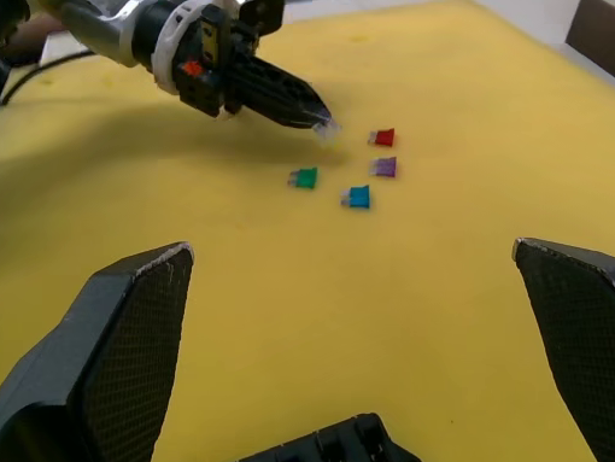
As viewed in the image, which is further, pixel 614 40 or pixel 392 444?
pixel 614 40

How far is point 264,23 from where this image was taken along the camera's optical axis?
0.373 m

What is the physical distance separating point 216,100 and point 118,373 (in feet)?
0.961

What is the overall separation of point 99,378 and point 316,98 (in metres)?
0.300

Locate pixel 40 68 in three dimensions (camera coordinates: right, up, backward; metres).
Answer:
(-0.267, 0.163, -0.467)

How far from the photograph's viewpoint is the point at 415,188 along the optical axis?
1.051 feet

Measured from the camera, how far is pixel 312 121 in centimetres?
33.4

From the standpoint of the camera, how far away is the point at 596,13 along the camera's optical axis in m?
0.512

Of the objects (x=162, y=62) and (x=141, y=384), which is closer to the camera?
(x=141, y=384)

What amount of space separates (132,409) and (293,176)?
26.8 centimetres

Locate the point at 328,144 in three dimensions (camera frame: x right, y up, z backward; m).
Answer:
(0.016, 0.066, -0.362)

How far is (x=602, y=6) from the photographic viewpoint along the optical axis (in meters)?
0.504

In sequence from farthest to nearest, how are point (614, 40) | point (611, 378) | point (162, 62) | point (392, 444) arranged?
point (614, 40) → point (162, 62) → point (392, 444) → point (611, 378)

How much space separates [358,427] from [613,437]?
4.56 inches

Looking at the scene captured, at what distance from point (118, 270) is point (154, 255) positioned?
0.043 ft

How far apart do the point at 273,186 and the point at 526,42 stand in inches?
14.11

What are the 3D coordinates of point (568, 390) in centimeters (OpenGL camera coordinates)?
(4.7, -2.9, -8.5)

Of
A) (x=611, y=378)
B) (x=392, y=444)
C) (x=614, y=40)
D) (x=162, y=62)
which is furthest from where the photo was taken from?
(x=614, y=40)

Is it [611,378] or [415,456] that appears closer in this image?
[611,378]

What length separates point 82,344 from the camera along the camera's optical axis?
6.3 cm

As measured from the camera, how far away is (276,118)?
34.0cm

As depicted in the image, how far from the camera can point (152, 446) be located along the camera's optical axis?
0.260ft

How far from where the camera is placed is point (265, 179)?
329 mm
